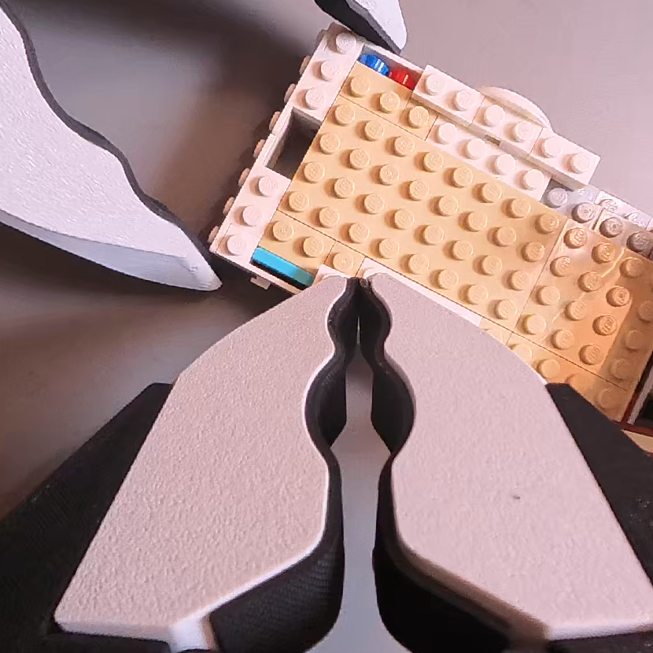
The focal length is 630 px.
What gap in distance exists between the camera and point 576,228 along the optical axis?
15.2 cm

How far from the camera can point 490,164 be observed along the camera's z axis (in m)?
0.155

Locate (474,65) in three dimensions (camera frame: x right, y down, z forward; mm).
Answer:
(42, -73, 175)

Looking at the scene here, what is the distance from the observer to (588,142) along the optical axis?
17.5cm

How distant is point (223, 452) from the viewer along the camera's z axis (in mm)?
85

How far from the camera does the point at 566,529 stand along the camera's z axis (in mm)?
72

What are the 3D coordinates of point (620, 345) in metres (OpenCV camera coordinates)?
(0.073, 0.005, 0.152)

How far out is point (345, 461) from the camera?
16.9cm

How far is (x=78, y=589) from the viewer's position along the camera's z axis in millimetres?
69

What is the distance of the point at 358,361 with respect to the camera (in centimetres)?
16.9

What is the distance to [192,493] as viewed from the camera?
7.9 cm
